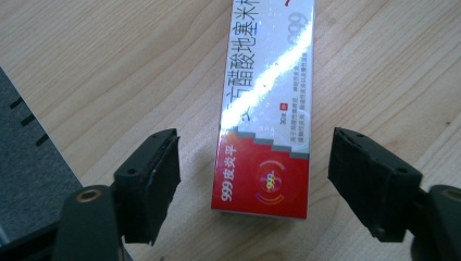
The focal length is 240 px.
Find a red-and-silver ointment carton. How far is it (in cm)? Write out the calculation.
Position in the image: (266, 109)
Edge pixels: (222, 104), (311, 109)
Apparent span = √((311 − 222)² + (109 − 104)²) = 89 px
Actual span ≈ 3.9 cm
Depth = focal length × actual span ÷ apparent span = 240 × 3.9 ÷ 89 = 10.5 cm
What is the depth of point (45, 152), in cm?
72.4
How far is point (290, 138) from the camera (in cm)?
10.0
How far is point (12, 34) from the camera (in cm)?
15.0
